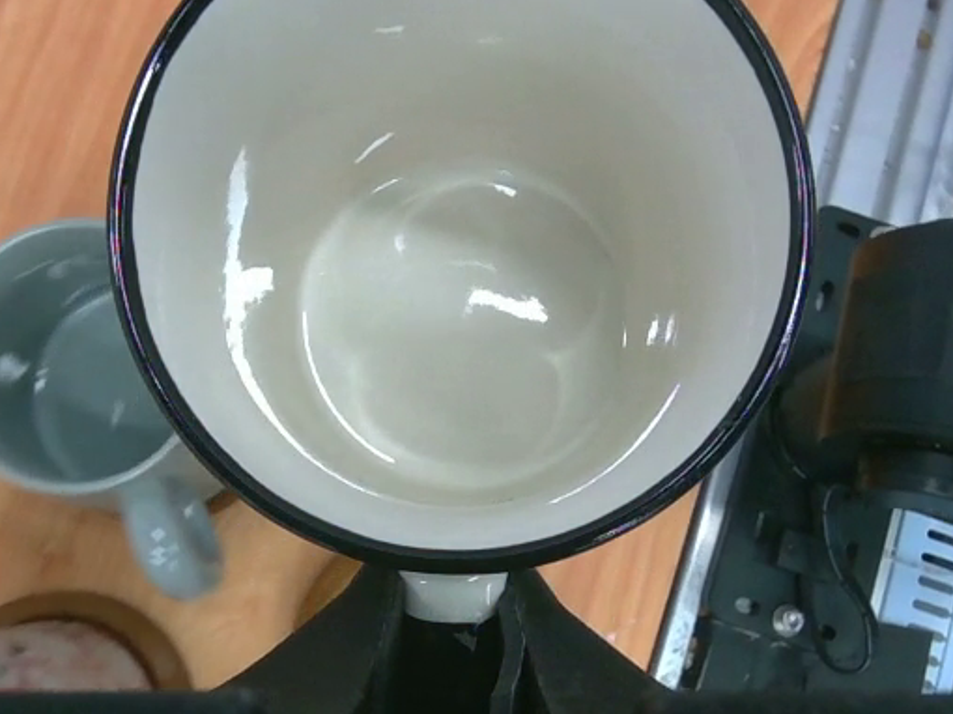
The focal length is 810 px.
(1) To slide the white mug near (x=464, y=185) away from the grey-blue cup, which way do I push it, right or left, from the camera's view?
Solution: right
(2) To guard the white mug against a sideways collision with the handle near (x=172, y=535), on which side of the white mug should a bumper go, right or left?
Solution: left
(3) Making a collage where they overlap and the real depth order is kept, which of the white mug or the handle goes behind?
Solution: the handle
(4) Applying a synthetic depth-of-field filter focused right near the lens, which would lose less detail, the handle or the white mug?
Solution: the white mug
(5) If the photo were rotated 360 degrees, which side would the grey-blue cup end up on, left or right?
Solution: left
